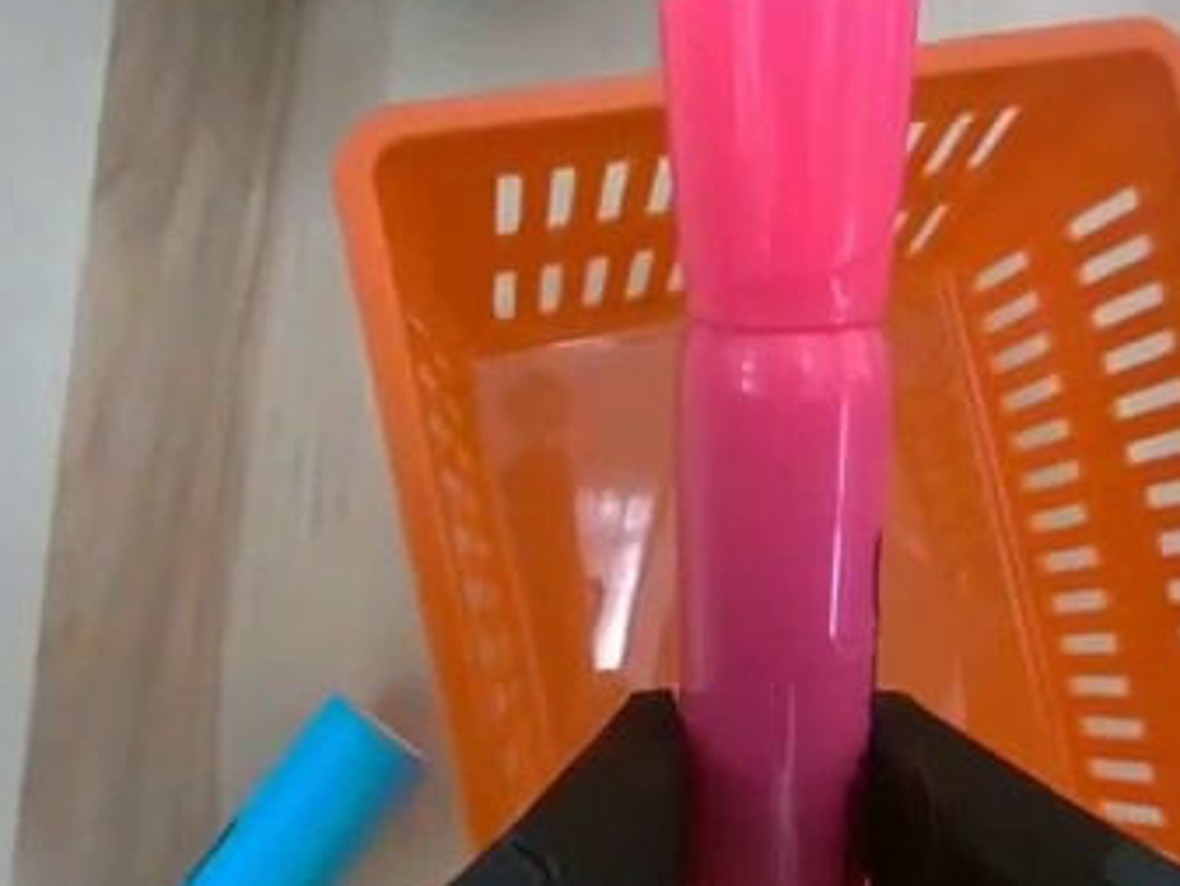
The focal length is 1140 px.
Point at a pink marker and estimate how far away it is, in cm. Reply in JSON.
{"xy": [786, 33], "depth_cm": 7.7}
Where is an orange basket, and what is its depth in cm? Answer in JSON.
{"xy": [1115, 632], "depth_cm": 17.6}
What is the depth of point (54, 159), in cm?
17.5
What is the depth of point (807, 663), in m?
0.089
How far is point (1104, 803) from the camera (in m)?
0.184
